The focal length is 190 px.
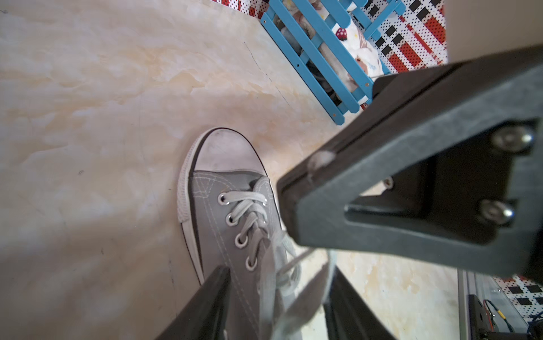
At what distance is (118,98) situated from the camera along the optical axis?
0.584 feet

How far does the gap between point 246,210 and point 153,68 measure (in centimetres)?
19.2

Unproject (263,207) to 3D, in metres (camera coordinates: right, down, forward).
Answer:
(-0.009, 0.031, 0.159)

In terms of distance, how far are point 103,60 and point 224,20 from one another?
24.7 centimetres

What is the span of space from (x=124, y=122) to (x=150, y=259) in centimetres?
11.4

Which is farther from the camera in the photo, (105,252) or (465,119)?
(105,252)

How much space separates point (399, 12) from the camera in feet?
1.74

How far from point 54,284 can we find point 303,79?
451 mm

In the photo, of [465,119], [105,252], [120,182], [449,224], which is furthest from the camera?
[120,182]

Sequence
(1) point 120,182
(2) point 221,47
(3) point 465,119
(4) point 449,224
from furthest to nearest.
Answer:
(2) point 221,47, (1) point 120,182, (4) point 449,224, (3) point 465,119

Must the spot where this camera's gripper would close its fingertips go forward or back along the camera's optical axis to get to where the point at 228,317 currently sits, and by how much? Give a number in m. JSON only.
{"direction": "forward", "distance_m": 0.020}

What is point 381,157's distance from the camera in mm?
51

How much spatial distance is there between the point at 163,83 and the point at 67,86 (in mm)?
77

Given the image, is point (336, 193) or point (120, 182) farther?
point (120, 182)

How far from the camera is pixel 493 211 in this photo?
0.190 ft

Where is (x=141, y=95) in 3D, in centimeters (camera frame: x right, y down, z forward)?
(-13.4, -6.9, 19.3)

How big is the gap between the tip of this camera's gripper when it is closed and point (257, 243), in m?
0.04

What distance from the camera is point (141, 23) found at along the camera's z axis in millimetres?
238

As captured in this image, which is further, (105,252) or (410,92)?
(105,252)

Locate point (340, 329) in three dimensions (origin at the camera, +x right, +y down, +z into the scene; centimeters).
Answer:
(2.6, 5.9, 7.5)

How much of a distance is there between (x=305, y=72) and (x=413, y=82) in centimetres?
39.5

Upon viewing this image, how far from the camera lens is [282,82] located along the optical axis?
0.37 metres

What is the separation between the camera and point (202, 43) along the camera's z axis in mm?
288

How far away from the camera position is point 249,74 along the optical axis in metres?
0.32

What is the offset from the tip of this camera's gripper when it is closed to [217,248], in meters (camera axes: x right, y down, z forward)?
(-0.038, 0.000, 0.034)

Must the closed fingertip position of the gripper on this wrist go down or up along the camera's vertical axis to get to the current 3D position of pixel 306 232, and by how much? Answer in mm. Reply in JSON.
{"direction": "up", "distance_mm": 33}

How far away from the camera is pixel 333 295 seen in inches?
3.09
